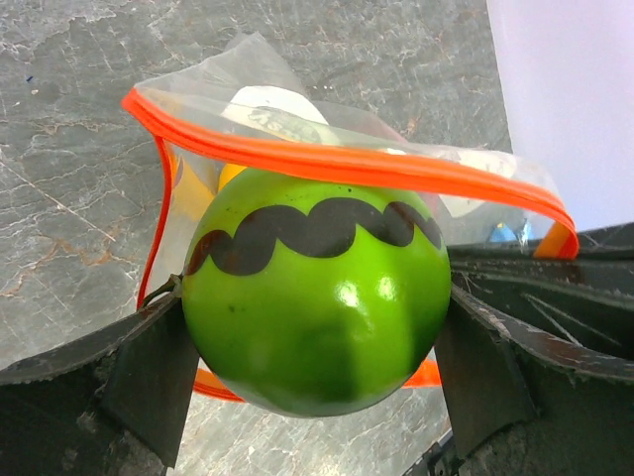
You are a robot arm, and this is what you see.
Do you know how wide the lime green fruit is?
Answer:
~7.2 centimetres
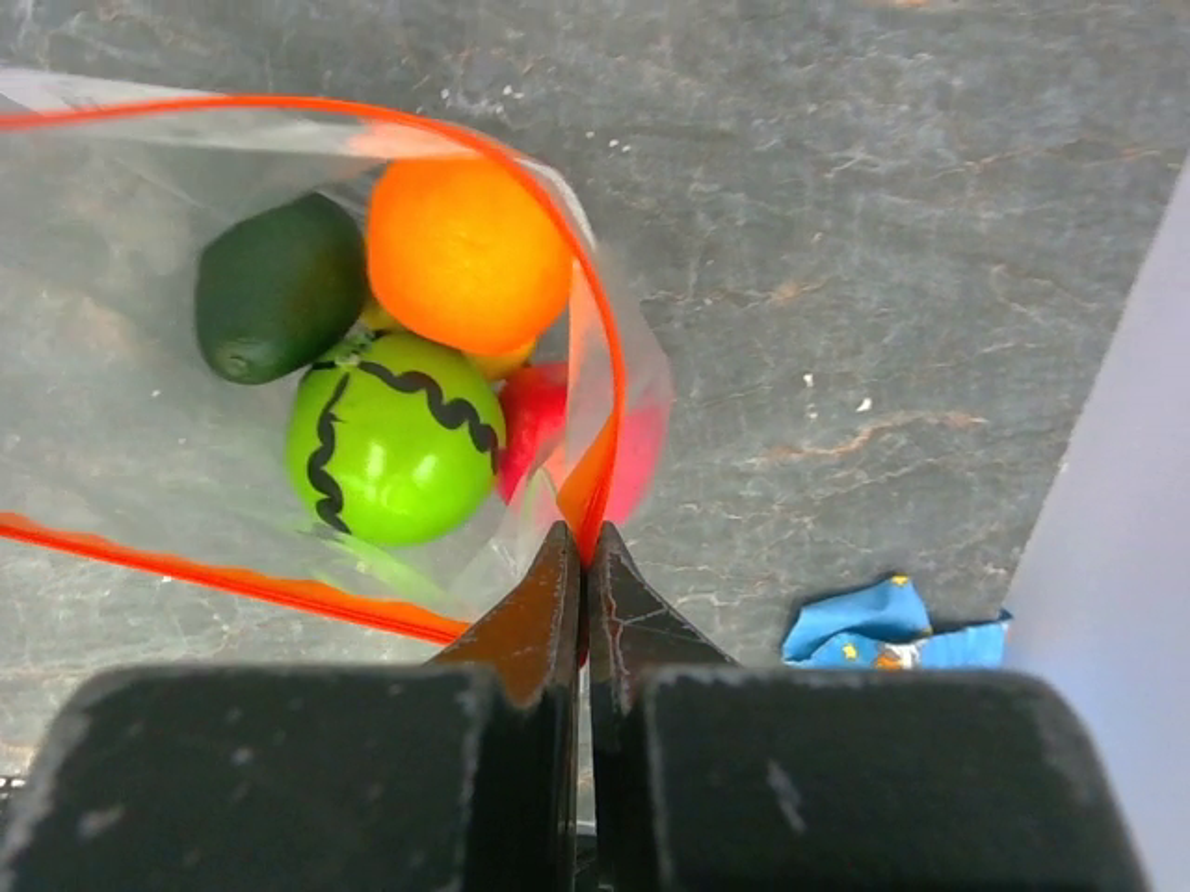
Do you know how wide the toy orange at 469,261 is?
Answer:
~6.7 centimetres
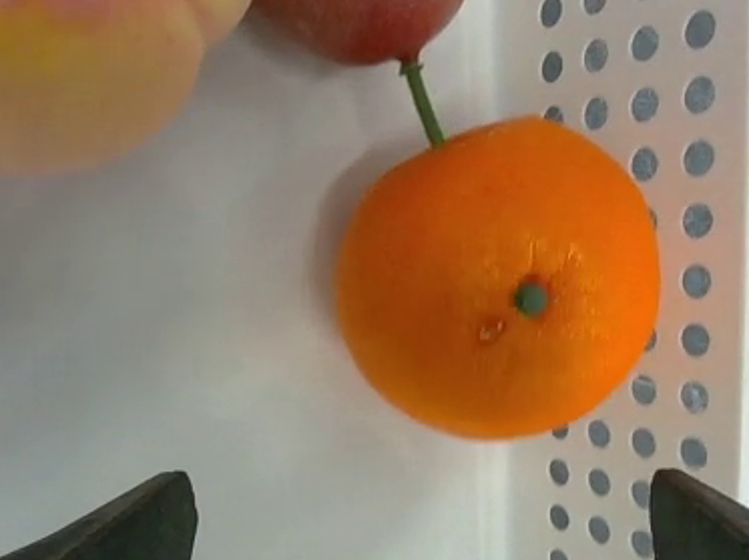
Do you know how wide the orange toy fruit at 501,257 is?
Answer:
~7.0 centimetres
